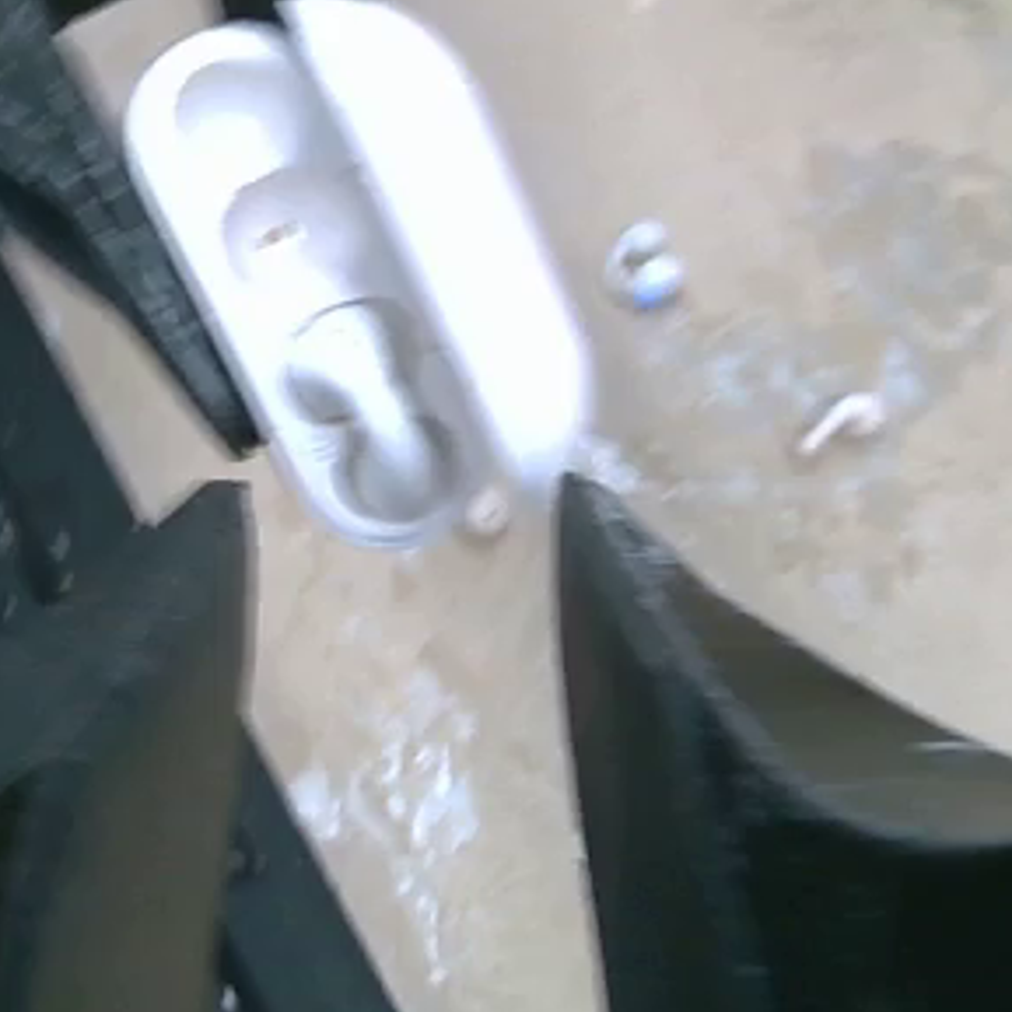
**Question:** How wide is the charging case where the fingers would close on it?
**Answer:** about 3.8 cm

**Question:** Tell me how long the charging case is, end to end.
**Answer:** about 6.2 cm

